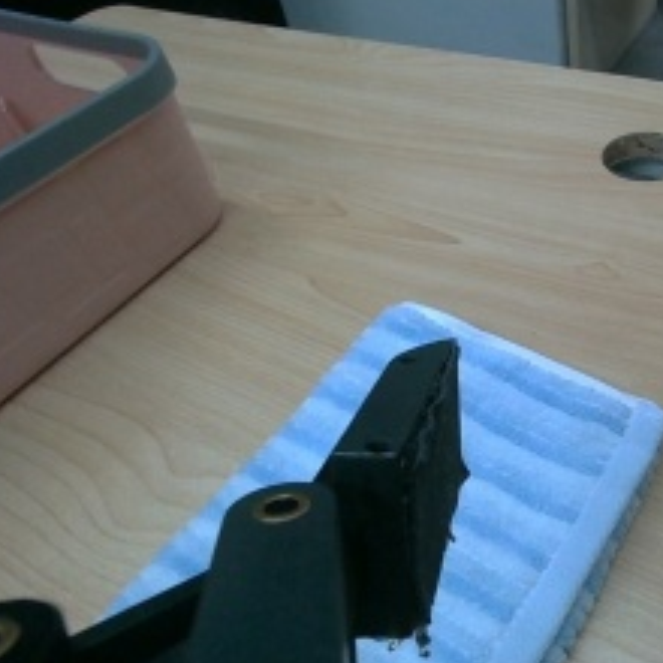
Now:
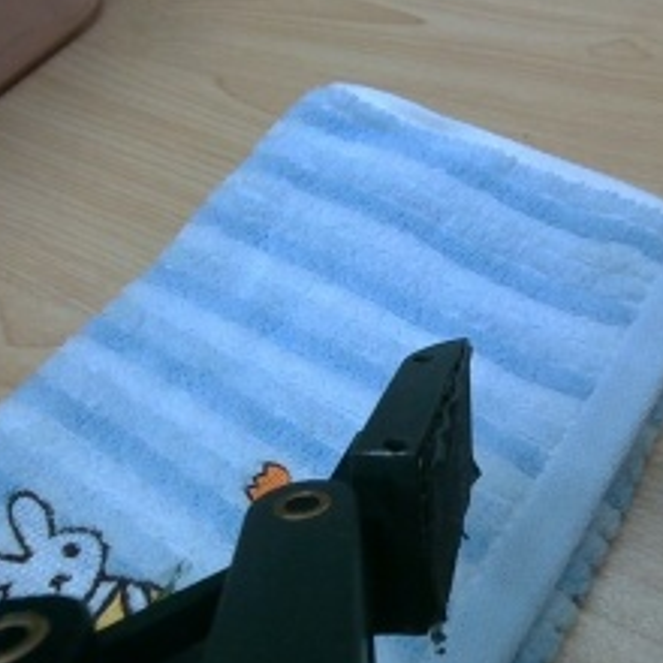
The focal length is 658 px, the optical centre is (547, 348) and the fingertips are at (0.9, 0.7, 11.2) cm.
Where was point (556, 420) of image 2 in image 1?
[554, 536]
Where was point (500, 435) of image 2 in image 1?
[520, 544]
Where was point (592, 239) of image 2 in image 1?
[577, 418]
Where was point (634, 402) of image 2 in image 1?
[603, 525]
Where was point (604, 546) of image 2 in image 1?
[583, 617]
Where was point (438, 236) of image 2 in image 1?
[478, 412]
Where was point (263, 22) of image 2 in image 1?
[342, 235]
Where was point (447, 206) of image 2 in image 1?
[484, 392]
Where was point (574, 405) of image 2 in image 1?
[565, 527]
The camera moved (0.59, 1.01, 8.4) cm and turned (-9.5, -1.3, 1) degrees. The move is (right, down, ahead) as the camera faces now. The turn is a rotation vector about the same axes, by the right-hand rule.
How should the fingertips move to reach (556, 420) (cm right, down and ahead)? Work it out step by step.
Match in image 1: (554, 536)
Lens distortion: small
Corrected for the turn = (554, 536) rotated by (9.5, 1.3, -1) degrees = (571, 422)
Disparity in x = 571 - 556 = 15 px
Pixels from centre = 571 - 547 = 24 px
Depth = (focal length * move right - pixels from centre * move ahead) / disparity = (658 * 0.59 - 24 * 8.4) / 15 = (388.22 - 201.6) / 15 = 186.62 / 15 = 12.4 cm
Right of the camera = (x - centre x) * depth / focal length = (556 - 547) * 12.4 / 658 = 0.2 cm
Down from the camera = (y - centre y) * depth / focal length = (420 - 348) * 12.4 / 658 = 1.4 cm
From the fingertips = (right, down, depth) - fingertips = (0.2, 1.4, 12.4) - (0.9, 0.7, 11.2) = (-0.7, 0.7, 1.2) cm
Between the fingers? maybe
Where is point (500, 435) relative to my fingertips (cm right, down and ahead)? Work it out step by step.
Match in image 1: (520, 544)
Lens distortion: small
Corrected for the turn = (520, 544) rotated by (9.5, 1.3, -1) degrees = (538, 430)
Disparity in x = 538 - 500 = 38 px
Pixels from centre = 538 - 547 = -9 px
Depth = (focal length * move right - pixels from centre * move ahead) / disparity = (658 * 0.59 - (-9) * 8.4) / 38 = (388.22 - (-75.6)) / 38 = 463.82 / 38 = 12.2 cm
Right of the camera = (x - centre x) * depth / focal length = (500 - 547) * 12.2 / 658 = -0.9 cm
Down from the camera = (y - centre y) * depth / focal length = (435 - 348) * 12.2 / 658 = 1.6 cm
From the fingertips = (right, down, depth) - fingertips = (-0.9, 1.6, 12.2) - (0.9, 0.7, 11.2) = (-1.8, 0.9, 1.0) cm
Between the fingers? maybe
